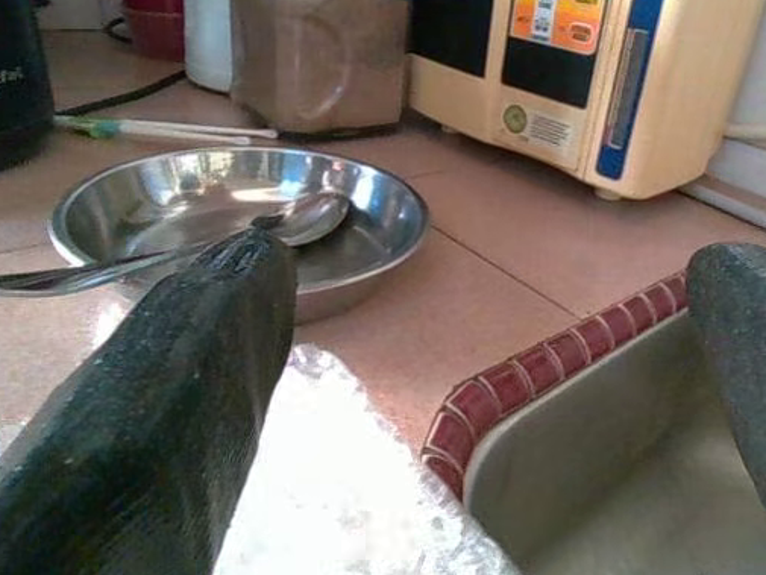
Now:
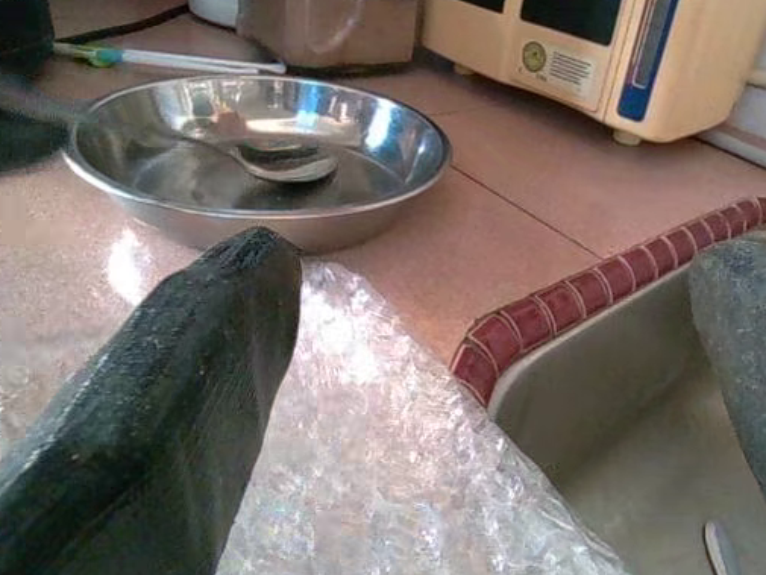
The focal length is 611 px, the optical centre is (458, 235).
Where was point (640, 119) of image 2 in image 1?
[618, 177]
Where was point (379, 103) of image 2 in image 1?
[361, 171]
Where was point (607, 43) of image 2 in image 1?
[583, 106]
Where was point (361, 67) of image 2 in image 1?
[350, 130]
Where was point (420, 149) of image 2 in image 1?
[401, 216]
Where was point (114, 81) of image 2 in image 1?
[110, 152]
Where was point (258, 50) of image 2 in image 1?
[251, 116]
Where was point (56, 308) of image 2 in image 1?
[46, 387]
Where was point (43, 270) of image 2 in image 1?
[34, 349]
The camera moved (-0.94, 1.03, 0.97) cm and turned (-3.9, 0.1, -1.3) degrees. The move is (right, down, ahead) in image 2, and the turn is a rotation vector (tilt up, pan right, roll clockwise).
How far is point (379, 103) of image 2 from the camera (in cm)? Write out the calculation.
Match in image 1: (361, 171)
Lens distortion: small
Without the rotation = (361, 171) rotated by (3.9, -0.1, 1.3) degrees = (361, 126)
Disparity in y = 126 - 103 = 23 px
Pixels from centre = 126 - 235 = -109 px
Depth = (focal length × move down - pixels from centre × move ahead) / disparity = (611 × 1.03 - (-109) × 0.97) / 23 = (629.33 - (-105.73)) / 23 = 735.06 / 23 = 32.0 cm
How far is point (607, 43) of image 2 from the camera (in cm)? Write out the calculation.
Match in image 1: (583, 106)
Lens distortion: small
Without the rotation = (583, 106) rotated by (3.9, -0.1, 1.3) degrees = (587, 65)
Disparity in y = 65 - 43 = 22 px
Pixels from centre = 65 - 235 = -170 px
Depth = (focal length × move down - pixels from centre × move ahead) / disparity = (611 × 1.03 - (-170) × 0.97) / 22 = (629.33 - (-164.9)) / 22 = 794.23 / 22 = 36.1 cm
